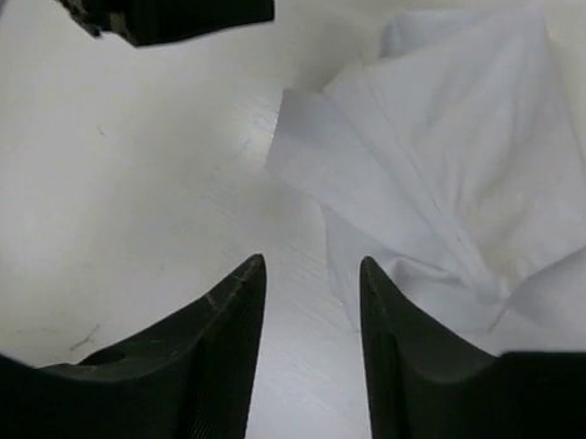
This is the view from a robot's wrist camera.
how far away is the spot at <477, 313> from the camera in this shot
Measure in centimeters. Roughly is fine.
36 centimeters
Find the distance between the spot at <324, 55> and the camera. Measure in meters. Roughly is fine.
0.41 meters
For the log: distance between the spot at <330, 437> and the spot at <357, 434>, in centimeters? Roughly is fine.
2 centimeters
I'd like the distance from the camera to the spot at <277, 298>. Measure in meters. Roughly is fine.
0.42 meters
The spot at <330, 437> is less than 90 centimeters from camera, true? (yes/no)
yes
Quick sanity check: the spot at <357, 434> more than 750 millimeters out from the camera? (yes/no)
no
